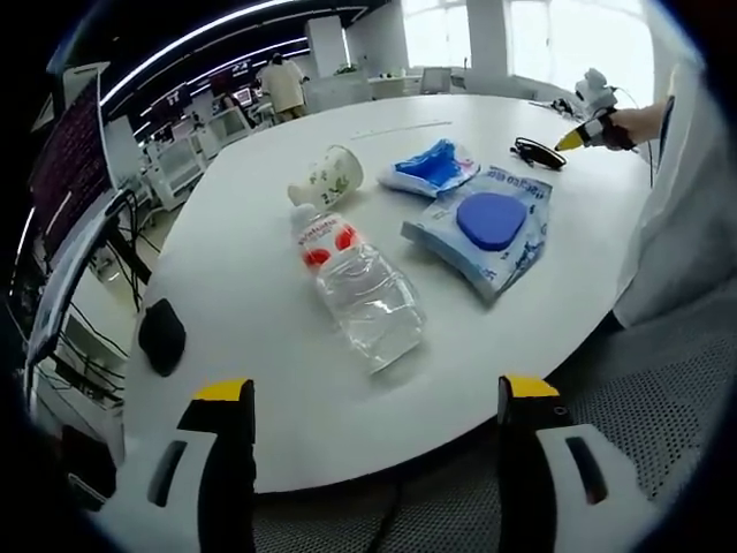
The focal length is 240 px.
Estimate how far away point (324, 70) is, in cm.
400.2
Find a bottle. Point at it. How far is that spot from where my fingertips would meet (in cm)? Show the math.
Where the fingertips would meet: at (371, 367), depth ≈ 12.4 cm
Bottle: at (366, 294), depth ≈ 15.7 cm
Forward = object depth - fingertip depth = 15.7 - 12.4 = 3.3 cm
Right of the fingertips ≈ -0.4 cm
Down from the fingertips ≈ -3.7 cm
Distance = √(forward² + right² + down²) = √(3.3² + (-0.4)² + (-3.7)²) = 5.0 cm
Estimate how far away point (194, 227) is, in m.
0.350
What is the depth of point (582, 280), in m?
0.183
